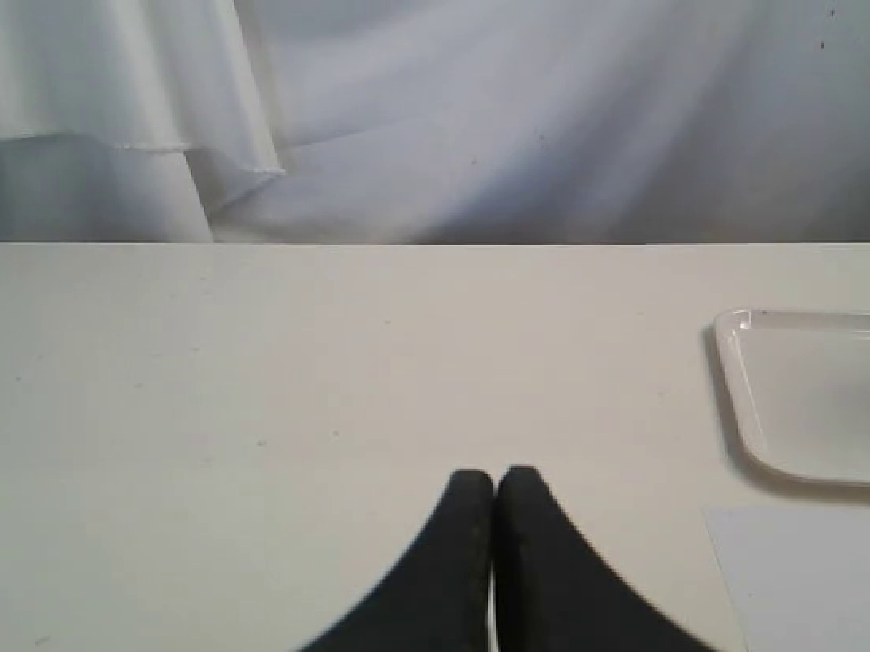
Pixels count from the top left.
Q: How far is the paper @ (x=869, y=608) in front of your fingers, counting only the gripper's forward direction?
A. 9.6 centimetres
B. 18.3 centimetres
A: B
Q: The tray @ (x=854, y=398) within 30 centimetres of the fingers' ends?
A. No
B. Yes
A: A
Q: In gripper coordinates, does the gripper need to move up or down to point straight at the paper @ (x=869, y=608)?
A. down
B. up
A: A
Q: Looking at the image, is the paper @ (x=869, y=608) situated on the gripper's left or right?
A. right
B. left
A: A
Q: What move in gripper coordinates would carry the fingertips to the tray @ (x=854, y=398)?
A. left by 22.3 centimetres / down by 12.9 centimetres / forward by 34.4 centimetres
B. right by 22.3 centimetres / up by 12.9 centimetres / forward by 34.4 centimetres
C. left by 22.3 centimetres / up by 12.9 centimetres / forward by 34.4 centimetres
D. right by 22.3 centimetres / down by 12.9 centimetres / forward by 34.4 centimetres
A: D
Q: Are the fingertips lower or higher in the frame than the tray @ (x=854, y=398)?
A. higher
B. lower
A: B
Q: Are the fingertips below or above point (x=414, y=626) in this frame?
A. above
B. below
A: A
